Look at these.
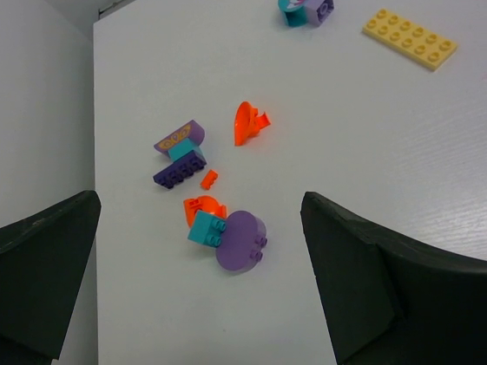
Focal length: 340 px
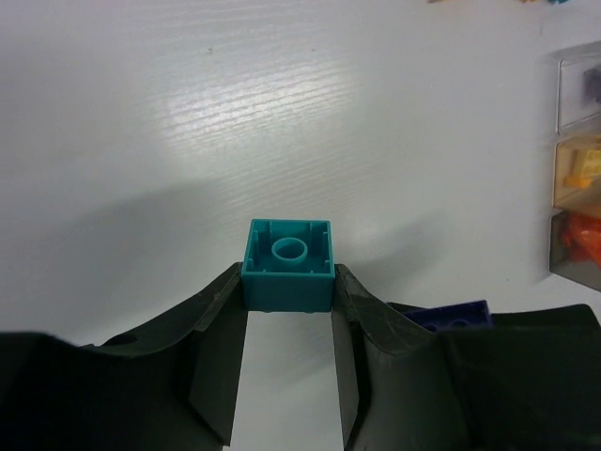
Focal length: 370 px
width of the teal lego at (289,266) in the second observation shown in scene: 32 millimeters
